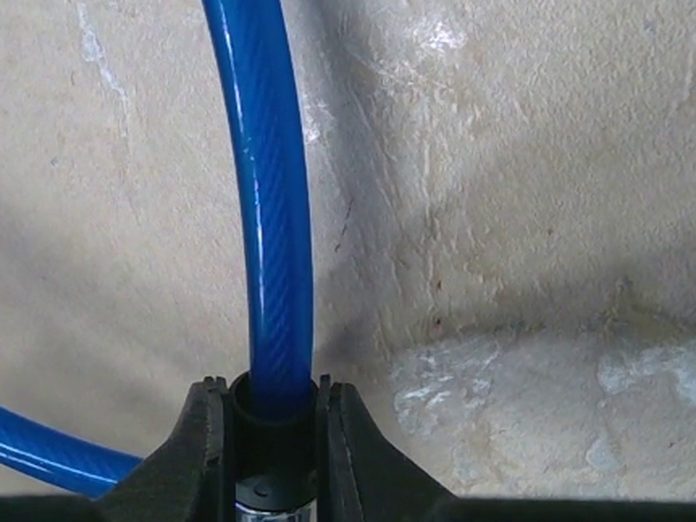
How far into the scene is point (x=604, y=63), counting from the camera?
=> 11 cm
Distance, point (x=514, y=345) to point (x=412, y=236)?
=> 3 cm
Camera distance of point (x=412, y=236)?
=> 14 cm
